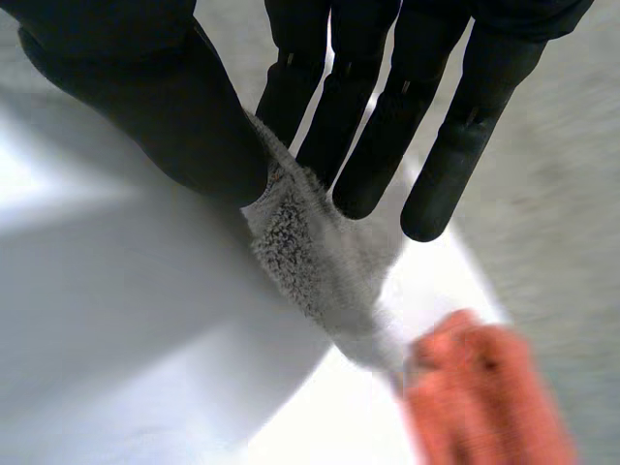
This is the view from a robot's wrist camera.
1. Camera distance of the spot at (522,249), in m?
0.589
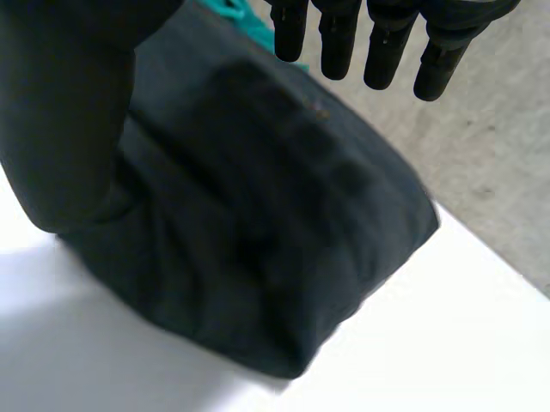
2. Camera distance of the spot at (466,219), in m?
0.665
